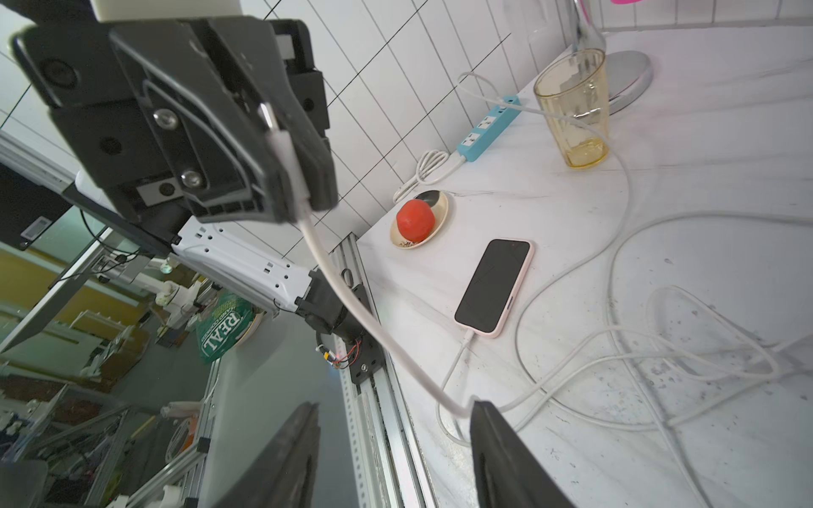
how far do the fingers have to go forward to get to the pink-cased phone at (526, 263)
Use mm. 307 mm ahead.
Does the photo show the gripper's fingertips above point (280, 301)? No.
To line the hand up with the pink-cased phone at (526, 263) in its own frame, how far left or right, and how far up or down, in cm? Move 19.0 cm to the right and 11.0 cm down.
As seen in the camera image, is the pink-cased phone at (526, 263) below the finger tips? No.
